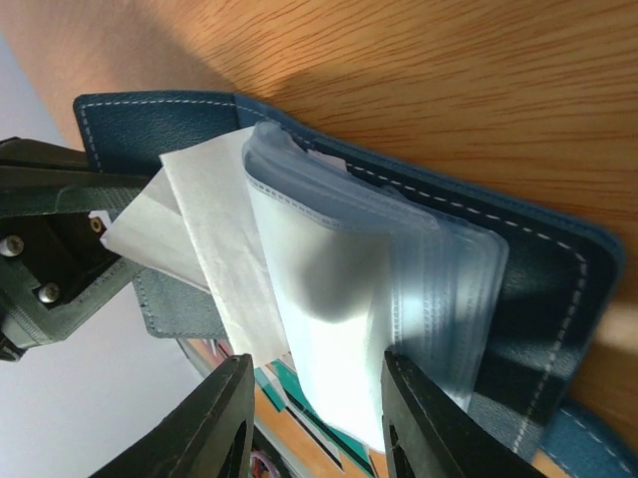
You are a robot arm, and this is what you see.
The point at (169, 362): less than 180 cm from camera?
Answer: yes
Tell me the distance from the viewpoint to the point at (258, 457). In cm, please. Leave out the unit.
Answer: 48.6
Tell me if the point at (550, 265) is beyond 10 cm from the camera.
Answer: no
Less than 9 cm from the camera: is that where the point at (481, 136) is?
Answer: yes
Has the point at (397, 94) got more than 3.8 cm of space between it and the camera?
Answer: yes
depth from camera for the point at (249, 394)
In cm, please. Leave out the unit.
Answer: 9.7
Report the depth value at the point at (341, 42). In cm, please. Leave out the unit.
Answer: 7.4
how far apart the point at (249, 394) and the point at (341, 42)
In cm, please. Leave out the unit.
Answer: 8.2
